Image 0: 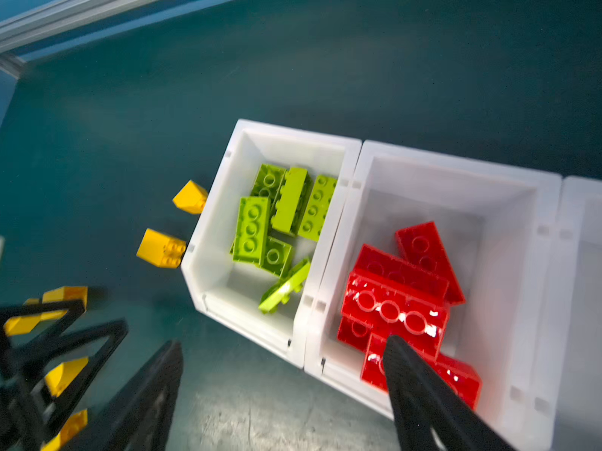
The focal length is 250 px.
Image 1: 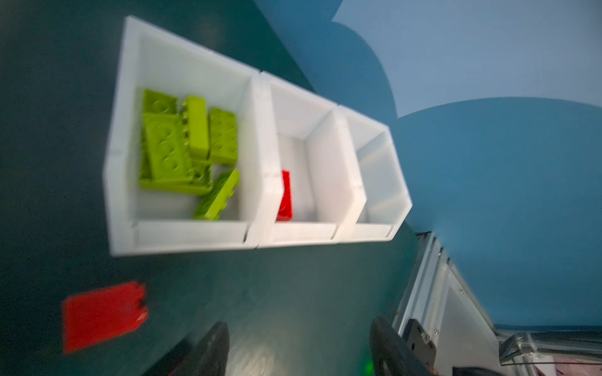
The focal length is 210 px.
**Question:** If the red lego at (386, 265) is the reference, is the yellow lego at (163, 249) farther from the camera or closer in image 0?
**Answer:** Farther.

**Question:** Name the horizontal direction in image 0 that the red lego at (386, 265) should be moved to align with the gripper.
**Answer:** Left.

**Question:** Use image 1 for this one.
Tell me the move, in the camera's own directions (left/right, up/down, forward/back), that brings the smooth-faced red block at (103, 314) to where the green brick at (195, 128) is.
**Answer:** Right: 3 cm, up: 15 cm, forward: 7 cm.

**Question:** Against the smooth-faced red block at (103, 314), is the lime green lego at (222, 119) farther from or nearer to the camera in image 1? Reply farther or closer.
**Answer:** Farther.

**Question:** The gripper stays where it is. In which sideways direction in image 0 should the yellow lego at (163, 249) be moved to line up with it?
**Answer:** Right.

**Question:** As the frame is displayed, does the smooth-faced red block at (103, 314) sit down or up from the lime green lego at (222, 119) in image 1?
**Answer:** Down.

